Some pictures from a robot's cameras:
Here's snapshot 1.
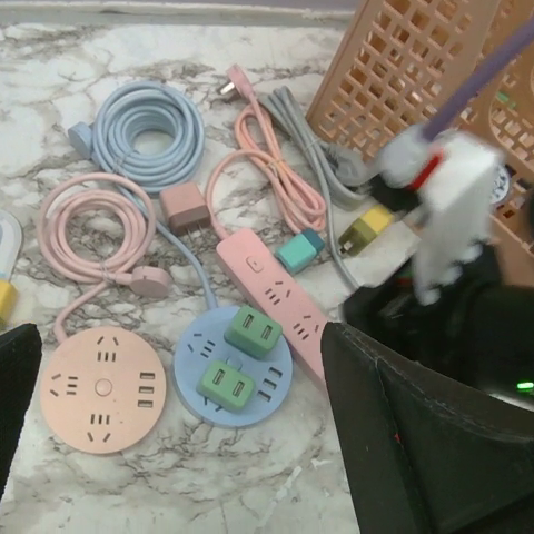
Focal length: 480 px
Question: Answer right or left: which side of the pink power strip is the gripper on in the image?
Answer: left

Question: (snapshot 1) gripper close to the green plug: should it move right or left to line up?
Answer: right

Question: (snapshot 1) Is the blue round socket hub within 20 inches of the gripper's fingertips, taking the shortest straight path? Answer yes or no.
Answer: yes

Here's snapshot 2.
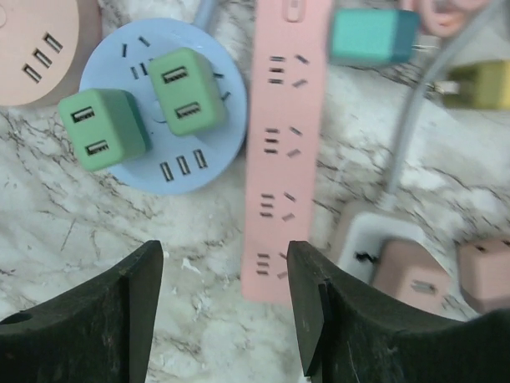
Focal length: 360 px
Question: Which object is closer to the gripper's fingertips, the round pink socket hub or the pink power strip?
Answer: the pink power strip

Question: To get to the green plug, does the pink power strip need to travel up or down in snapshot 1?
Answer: down

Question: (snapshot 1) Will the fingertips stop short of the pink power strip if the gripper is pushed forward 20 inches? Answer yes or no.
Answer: no

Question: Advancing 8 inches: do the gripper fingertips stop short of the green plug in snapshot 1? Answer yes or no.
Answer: no

